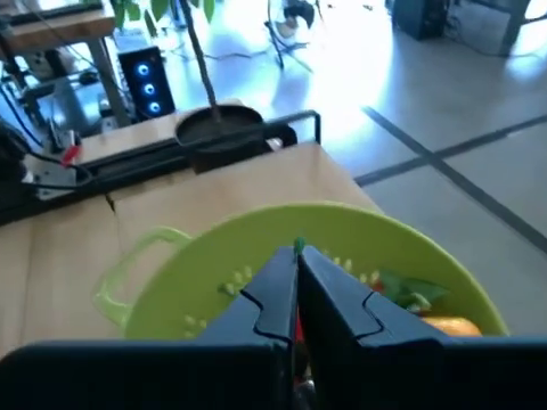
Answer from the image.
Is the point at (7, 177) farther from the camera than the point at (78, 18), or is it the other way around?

the point at (78, 18)

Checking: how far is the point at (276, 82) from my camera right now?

273.5 cm

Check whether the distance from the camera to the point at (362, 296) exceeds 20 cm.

no

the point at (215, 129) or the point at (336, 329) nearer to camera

the point at (336, 329)

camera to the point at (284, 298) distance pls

7.2 cm

